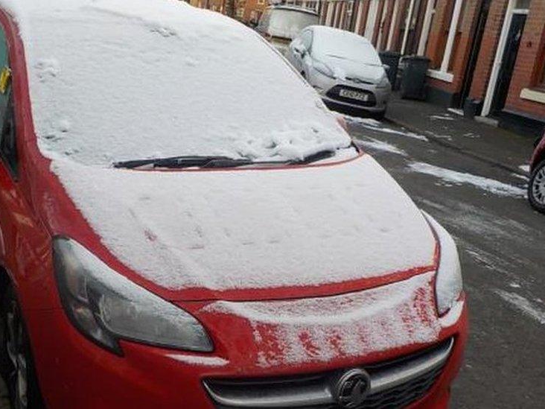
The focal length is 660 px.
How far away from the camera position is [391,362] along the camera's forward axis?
2179 millimetres

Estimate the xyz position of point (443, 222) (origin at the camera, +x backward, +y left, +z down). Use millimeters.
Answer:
(-6432, -1669, 175)

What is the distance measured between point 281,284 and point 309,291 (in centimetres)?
9

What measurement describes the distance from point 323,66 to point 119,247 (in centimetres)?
1177

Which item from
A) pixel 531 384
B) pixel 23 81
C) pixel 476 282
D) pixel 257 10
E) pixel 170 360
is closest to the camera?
pixel 170 360

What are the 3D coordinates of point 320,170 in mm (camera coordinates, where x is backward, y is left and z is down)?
(-2954, -215, -153)

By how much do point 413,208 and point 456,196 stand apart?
5.18 metres

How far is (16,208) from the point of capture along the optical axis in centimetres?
255

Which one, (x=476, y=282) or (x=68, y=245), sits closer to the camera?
(x=68, y=245)

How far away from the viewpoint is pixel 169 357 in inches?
77.3

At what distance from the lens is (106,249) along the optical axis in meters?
2.17

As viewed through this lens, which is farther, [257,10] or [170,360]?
[257,10]

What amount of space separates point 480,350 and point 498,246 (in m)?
2.34

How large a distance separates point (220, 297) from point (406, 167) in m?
7.41

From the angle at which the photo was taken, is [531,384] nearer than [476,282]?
Yes

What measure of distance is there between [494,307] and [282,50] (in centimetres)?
1587

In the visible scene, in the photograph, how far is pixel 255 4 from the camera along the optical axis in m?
61.8

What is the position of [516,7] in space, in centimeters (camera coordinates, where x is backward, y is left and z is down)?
(-1523, -564, -456)

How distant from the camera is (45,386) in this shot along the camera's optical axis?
86.4 inches

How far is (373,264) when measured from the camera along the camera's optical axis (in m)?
2.36

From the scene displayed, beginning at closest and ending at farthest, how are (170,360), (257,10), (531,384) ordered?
(170,360), (531,384), (257,10)

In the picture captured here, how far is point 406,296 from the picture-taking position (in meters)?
2.31

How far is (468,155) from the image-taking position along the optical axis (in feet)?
37.2
